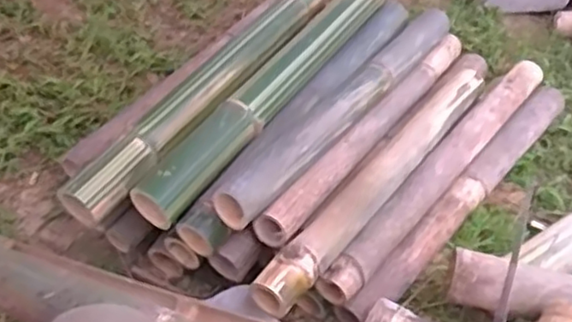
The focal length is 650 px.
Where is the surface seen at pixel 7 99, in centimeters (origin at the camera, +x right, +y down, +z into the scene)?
(-47.9, -10.6, 113.2)

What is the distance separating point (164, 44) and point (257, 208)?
58.0 cm

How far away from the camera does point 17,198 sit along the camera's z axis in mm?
1036

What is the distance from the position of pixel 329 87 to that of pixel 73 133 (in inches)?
17.49

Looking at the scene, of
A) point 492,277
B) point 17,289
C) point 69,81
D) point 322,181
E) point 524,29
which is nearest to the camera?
point 17,289

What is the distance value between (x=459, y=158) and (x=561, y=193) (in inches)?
8.46

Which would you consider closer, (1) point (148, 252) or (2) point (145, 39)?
(1) point (148, 252)

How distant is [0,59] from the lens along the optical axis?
1.214 m

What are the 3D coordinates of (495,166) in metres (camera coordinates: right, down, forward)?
(0.340, 0.009, 1.047)

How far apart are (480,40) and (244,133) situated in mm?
684

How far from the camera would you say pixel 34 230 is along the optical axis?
1.013 metres

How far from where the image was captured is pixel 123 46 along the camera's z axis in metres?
1.232

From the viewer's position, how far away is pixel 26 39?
1248 millimetres

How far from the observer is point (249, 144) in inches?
36.40

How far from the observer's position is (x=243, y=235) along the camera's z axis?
2.842ft

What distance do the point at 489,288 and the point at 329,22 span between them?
479 millimetres

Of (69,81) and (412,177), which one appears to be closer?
(412,177)

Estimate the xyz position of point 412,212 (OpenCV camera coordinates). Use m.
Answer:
(0.181, 0.074, 0.930)

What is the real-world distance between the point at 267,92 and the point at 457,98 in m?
0.342

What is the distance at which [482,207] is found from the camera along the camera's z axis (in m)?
1.003

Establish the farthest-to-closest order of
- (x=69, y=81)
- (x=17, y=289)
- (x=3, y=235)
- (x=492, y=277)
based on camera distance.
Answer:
(x=69, y=81) → (x=3, y=235) → (x=492, y=277) → (x=17, y=289)

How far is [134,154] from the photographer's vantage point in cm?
90.0

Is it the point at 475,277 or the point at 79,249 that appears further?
the point at 79,249
